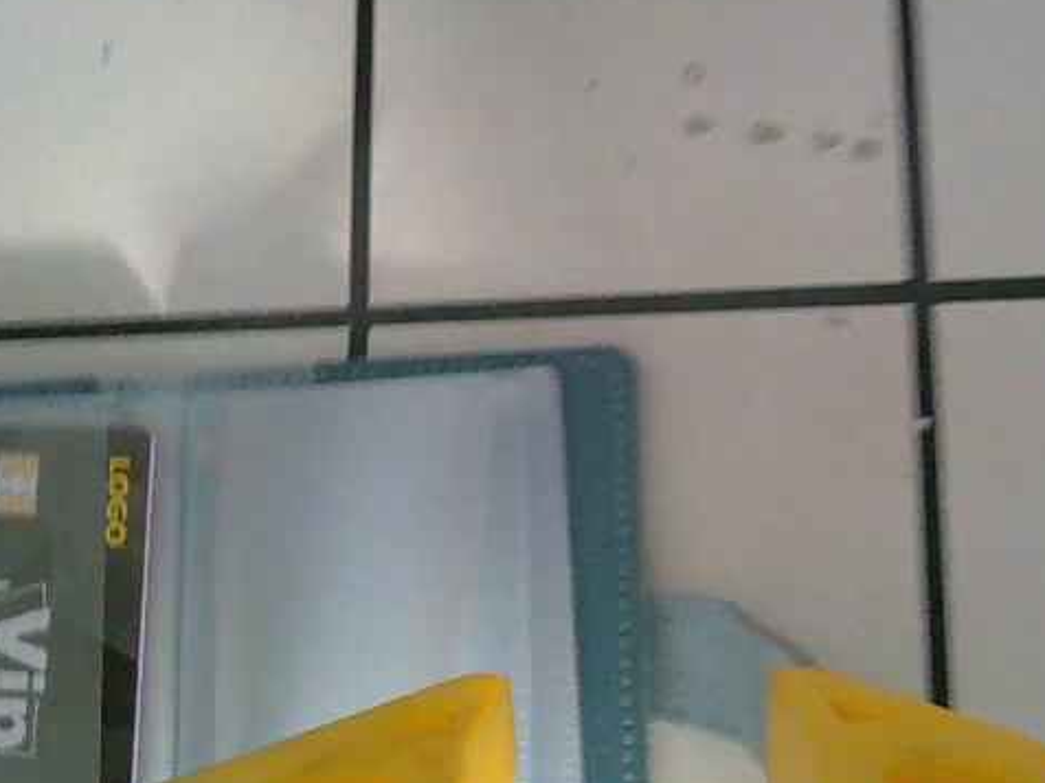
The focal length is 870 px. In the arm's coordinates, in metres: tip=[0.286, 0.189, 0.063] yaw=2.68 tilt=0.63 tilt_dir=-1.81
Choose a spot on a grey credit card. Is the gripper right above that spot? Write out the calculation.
Grey credit card: at (31, 512)
Where the gripper would land: (684, 653)
Gap right in the picture: about -0.116 m
Gap up in the picture: about 0.025 m
Picture right, in the arm's axes = (cos(yaw), sin(yaw)) = (cos(2.68), sin(2.68)) = (-0.895, 0.445)
Picture up, in the arm's axes = (-sin(yaw), cos(yaw)) = (-0.445, -0.895)
Move = gap right * picture right + gap up * picture up = -0.116 * (-0.895, 0.445) + 0.025 * (-0.445, -0.895) = (0.093, -0.074) m
Goal = tip + move = (0.286, 0.189) + (0.093, -0.074) = (0.379, 0.115) m
Length of the move = sqrt(0.093^2 + (-0.074)^2) = 0.119 m
Lined up (within 0.02 m)? 0.119 >= 0.02, so no
